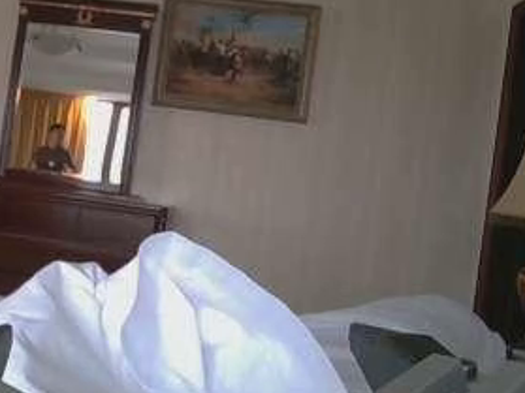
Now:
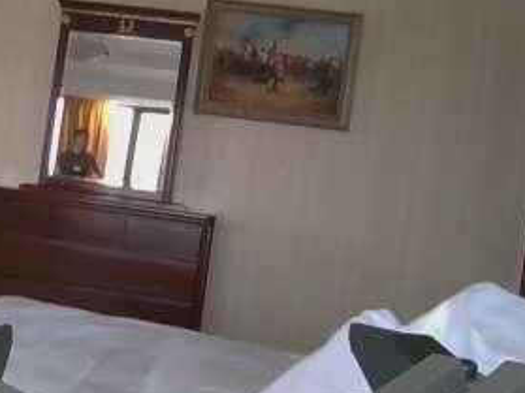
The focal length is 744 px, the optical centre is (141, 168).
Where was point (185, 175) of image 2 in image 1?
[142, 167]
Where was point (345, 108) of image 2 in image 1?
[303, 100]
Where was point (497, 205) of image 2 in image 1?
[455, 198]
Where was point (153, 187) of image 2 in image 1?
[111, 179]
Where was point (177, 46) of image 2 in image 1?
[135, 37]
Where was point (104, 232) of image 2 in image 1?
[57, 223]
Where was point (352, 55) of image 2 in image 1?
[310, 47]
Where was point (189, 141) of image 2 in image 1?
[146, 133]
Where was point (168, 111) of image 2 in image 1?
[126, 103]
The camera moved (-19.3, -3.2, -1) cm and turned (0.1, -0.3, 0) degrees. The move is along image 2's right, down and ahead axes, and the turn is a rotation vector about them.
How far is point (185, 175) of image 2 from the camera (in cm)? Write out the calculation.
Match in image 1: (142, 167)
Lens distortion: small
With the camera's turn undone = (142, 167) rotated by (-0.1, 0.3, 0) degrees = (146, 168)
Parallax in x = 146 - 185 = -39 px
Pixels from centre = 146 - 141 = 5 px
Depth = (focal length * move right - pixels from centre * move ahead) / parallax = (744 * (-19.3) - 5 * (-1)) / (-39) = (-14359.2 - (-5)) / (-39) = -14354.2 / (-39) = 368.1 cm
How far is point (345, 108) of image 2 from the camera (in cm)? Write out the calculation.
Match in image 1: (303, 100)
Lens distortion: small
With the camera's turn undone = (303, 100) rotated by (-0.1, 0.3, 0) degrees = (307, 101)
Parallax in x = 307 - 345 = -38 px
Pixels from centre = 307 - 141 = 166 px
Depth = (focal length * move right - pixels from centre * move ahead) / parallax = (744 * (-19.3) - 166 * (-1)) / (-38) = (-14359.2 - (-166)) / (-38) = -14193.2 / (-38) = 373.5 cm
